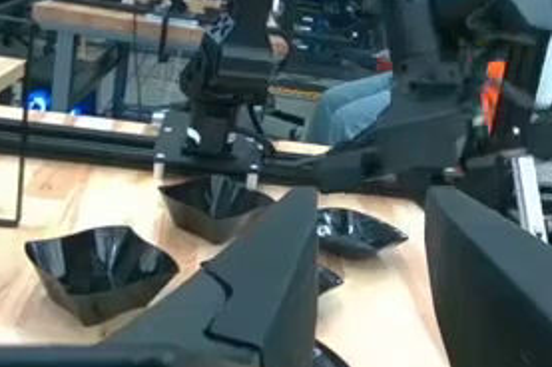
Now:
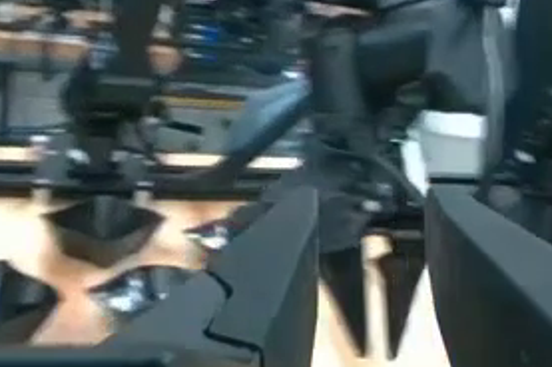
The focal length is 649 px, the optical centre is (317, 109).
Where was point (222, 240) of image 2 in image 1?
[328, 229]
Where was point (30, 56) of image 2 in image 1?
[149, 38]
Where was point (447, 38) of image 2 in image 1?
moved
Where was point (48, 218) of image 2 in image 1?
[164, 191]
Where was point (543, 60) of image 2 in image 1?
out of view
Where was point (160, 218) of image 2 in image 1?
[269, 201]
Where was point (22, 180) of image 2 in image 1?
[143, 153]
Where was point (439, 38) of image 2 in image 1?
moved
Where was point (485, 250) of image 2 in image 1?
on the gripper
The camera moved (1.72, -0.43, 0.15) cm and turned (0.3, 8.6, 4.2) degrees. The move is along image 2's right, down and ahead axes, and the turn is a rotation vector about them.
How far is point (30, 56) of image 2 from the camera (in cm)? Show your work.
In image 1: (149, 38)
Lens distortion: small
With the camera's turn undone = (149, 38) rotated by (-0.3, -8.6, -4.2) degrees = (35, 55)
Shift in x = 35 − 30 = 5 px, too small to triangulate
Depth ≈ 201.7 cm
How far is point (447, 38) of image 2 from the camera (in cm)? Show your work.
In image 1: it moved, so can't triangulate
Depth ≈ 34.9 cm
